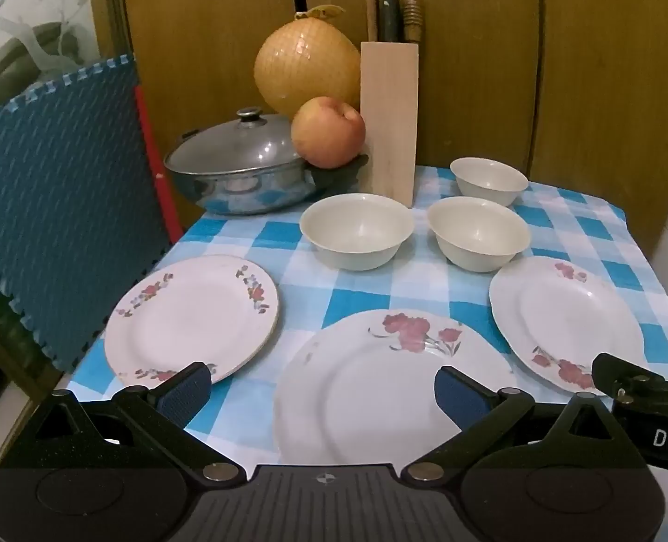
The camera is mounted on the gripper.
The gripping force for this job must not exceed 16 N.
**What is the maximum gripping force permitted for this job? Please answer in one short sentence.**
The maximum permitted gripping force is 16 N.

**In this picture, how far from the camera is the knife block at (x=390, y=122)? Tell me briefly.**
0.407 meters from the camera.

**If I'm looking through this camera, how far away is the surface at (x=262, y=224)? Tell me briefly.**
Close to 0.442 meters.

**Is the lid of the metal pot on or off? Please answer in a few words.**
The lid is on.

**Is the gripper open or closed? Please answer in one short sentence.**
The gripper is open.

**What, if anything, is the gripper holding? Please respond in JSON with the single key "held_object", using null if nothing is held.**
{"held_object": null}

